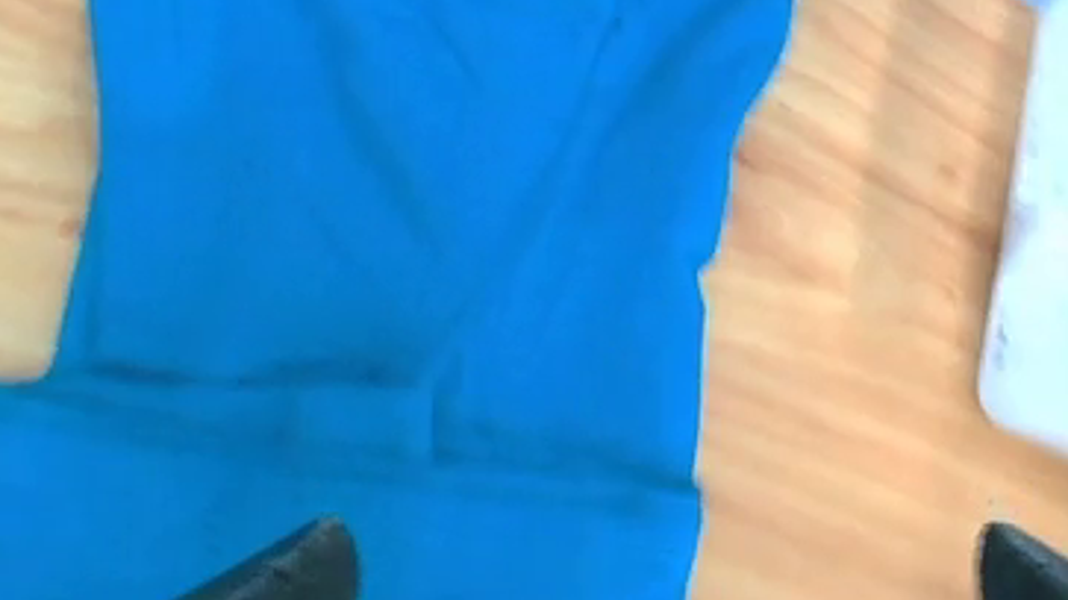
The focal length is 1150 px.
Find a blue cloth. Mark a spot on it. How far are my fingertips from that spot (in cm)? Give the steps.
Where the fingertips would meet: pixel (661, 560), depth ≈ 14.9 cm
Blue cloth: pixel (431, 69), depth ≈ 34.6 cm
Forward = object depth - fingertip depth = 34.6 - 14.9 = 19.7 cm
Right of the fingertips ≈ -7.1 cm
Down from the fingertips ≈ -12.1 cm
Distance = sqrt(forward^2 + right^2 + down^2) = sqrt(19.7^2 + (-7.1)^2 + (-12.1)^2) = 24.2 cm
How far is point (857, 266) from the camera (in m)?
0.43
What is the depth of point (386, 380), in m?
0.33
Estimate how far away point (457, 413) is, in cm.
33.2
